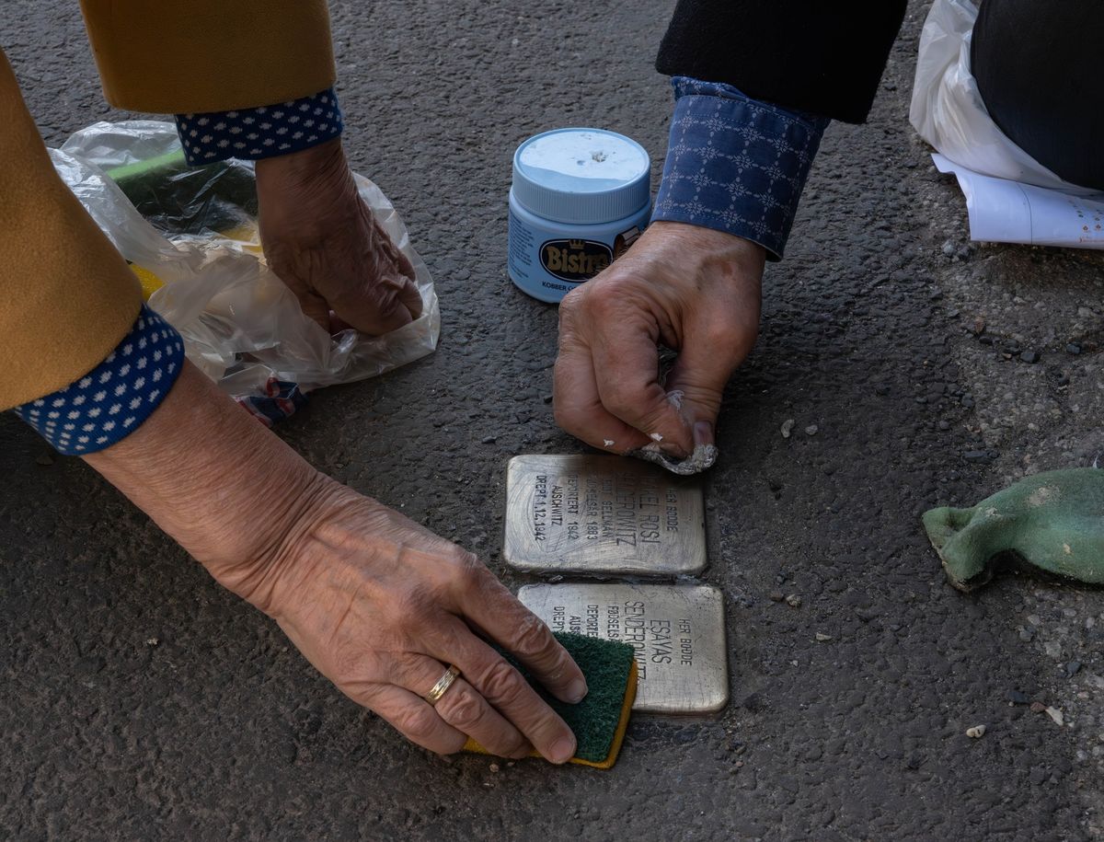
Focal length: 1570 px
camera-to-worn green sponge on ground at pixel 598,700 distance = 695 mm
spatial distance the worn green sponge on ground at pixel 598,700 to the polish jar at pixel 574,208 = 281 mm
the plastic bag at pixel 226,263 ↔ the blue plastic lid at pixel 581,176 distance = 195 mm
